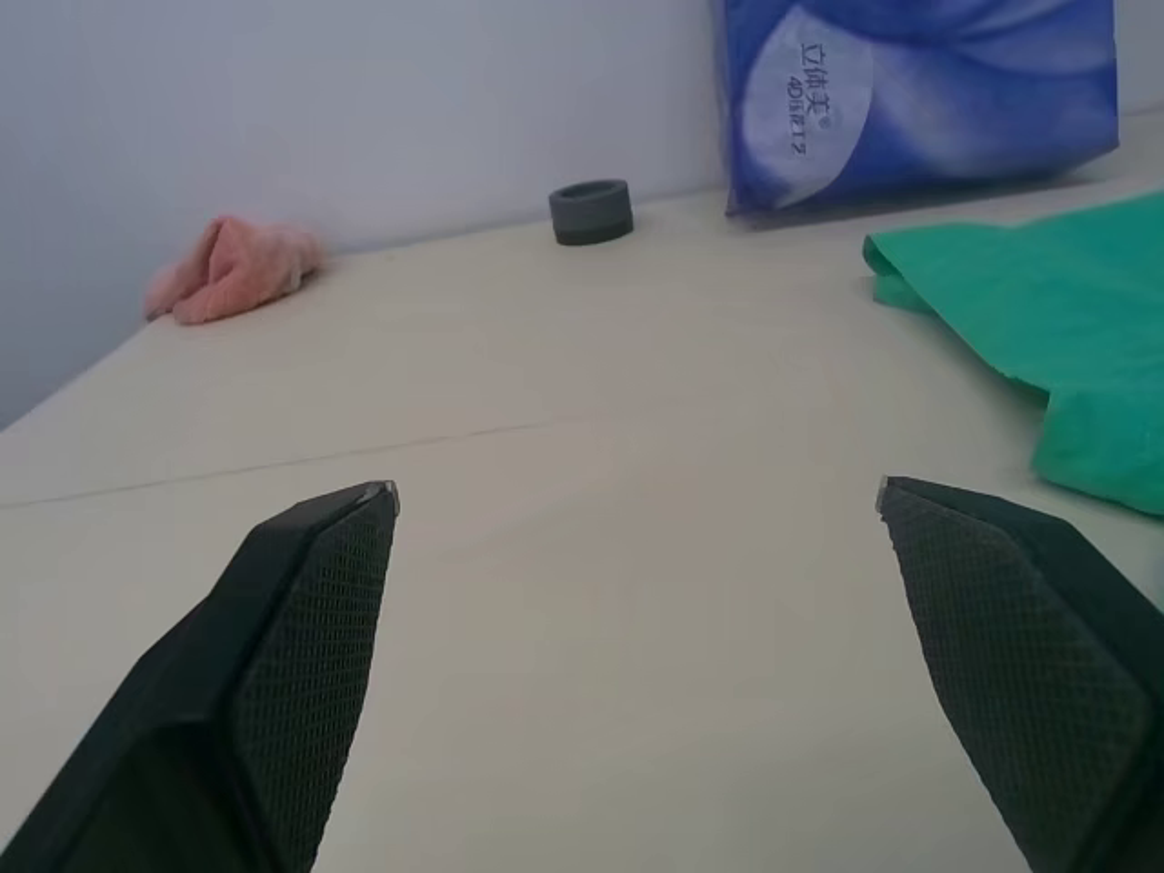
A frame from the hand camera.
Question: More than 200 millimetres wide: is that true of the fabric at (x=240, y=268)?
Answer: no

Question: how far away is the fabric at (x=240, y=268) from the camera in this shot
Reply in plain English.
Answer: 549 millimetres.

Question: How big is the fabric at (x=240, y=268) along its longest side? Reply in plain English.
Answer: 145 millimetres end to end.

